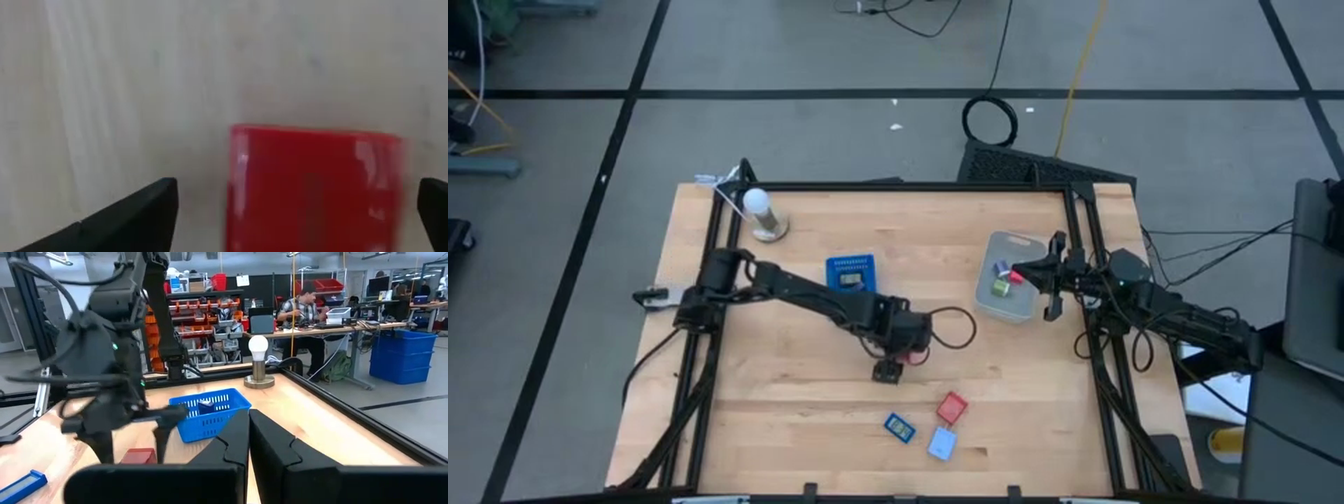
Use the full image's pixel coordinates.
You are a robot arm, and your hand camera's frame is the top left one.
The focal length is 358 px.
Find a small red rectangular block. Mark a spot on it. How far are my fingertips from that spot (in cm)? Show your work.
Where the fingertips would meet: at (297, 190), depth ~ 11.0 cm
Small red rectangular block: at (312, 217), depth ~ 8.9 cm
Forward = object depth - fingertip depth = 8.9 - 11.0 = -2.1 cm
Right of the fingertips ~ 0.2 cm
Down from the fingertips ~ 0.3 cm
Distance = sqrt(forward**2 + right**2 + down**2) = sqrt((-2.1)**2 + 0.2**2 + 0.3**2) = 2.1 cm
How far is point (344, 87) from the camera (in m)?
0.11
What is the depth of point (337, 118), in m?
0.11
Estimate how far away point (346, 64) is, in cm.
11.2
